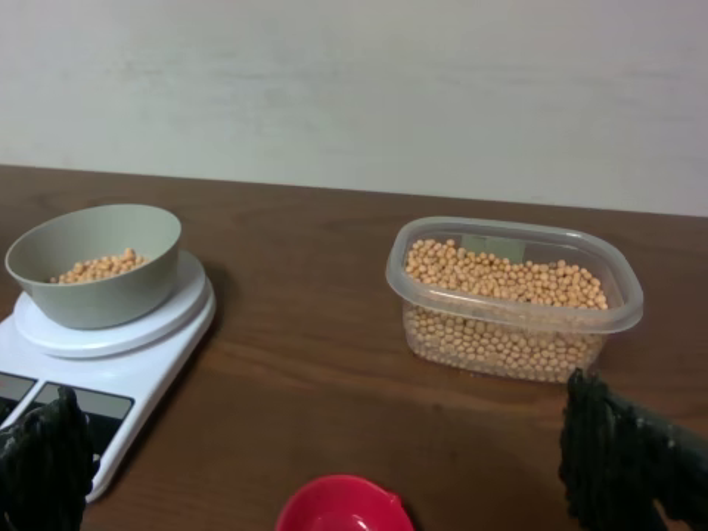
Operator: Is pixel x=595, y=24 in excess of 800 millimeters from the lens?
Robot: Nope
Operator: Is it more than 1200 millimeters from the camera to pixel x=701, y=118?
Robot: Nope
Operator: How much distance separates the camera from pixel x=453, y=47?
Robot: Its depth is about 539 millimeters.
